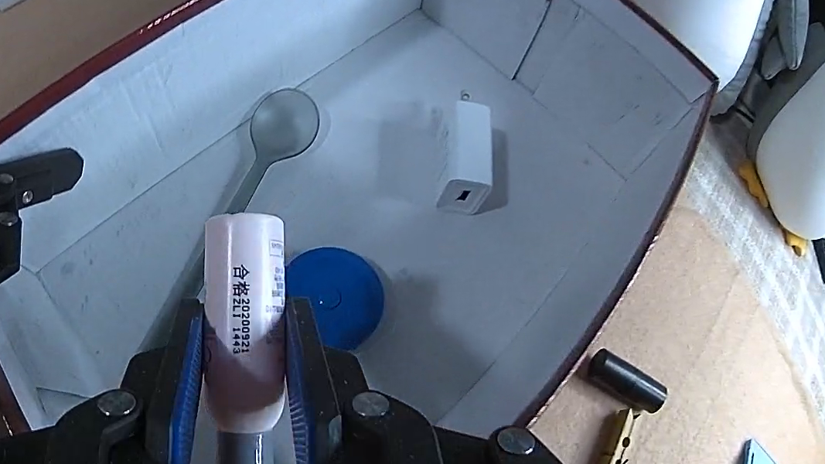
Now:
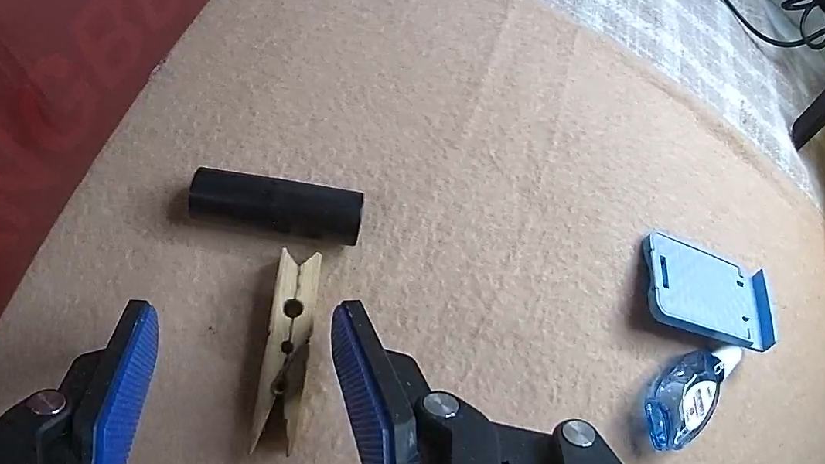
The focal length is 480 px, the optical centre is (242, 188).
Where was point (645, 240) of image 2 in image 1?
[747, 442]
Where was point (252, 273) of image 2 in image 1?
[602, 417]
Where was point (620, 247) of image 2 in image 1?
[736, 442]
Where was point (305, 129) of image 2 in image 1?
[640, 335]
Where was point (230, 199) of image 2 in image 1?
[617, 375]
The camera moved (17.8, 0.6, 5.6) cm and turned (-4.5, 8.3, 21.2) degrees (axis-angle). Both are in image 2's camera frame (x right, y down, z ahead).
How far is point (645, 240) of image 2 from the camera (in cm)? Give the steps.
Match in image 1: (747, 442)
Lens distortion: too large to triangulate
Depth by eye ≈ 12.7 cm
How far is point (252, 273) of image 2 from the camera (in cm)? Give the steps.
Match in image 1: (602, 417)
Lens distortion: too large to triangulate
Depth by eye ≈ 14.6 cm
